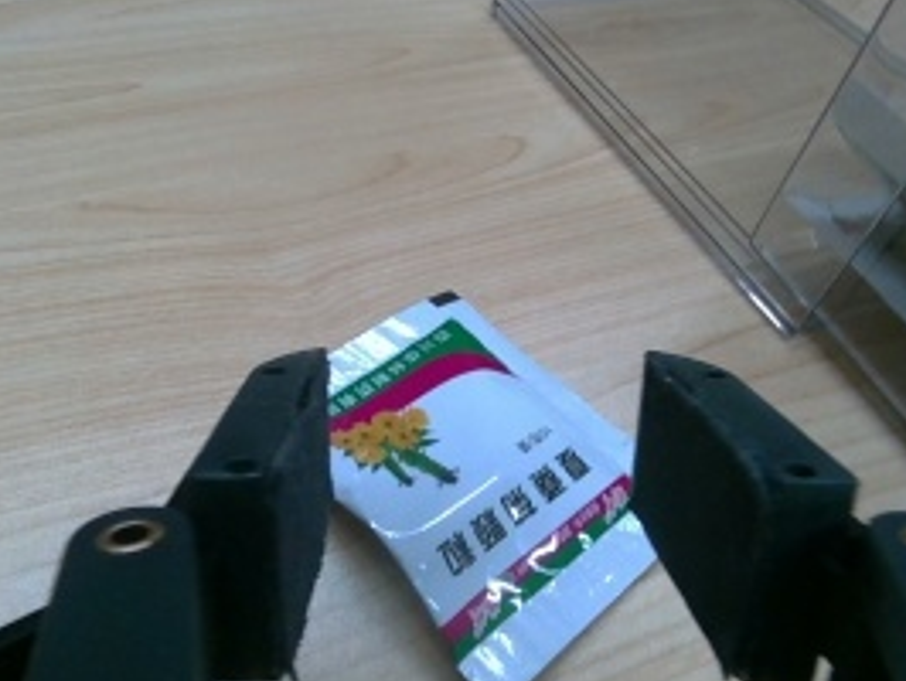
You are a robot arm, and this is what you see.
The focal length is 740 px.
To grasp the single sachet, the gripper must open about 0.083 metres.
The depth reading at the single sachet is 0.154 metres.
